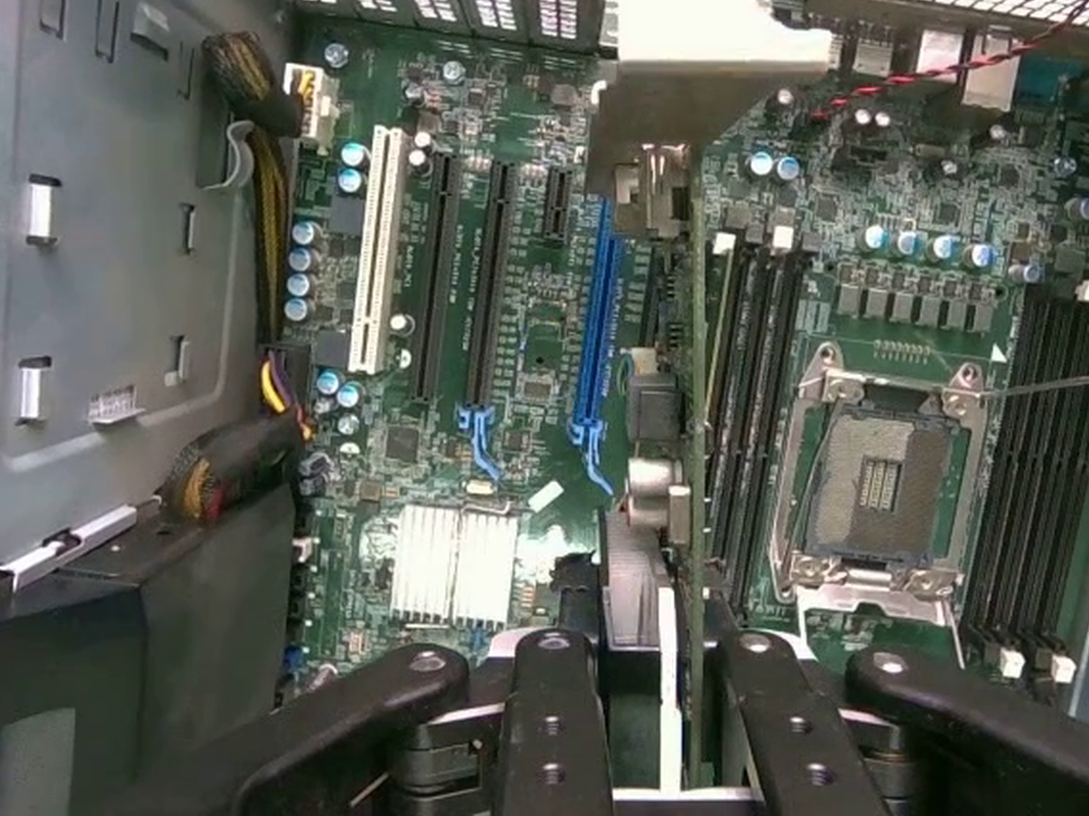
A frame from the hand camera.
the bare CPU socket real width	0.049 meters
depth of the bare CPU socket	0.291 meters
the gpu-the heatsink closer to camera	the gpu
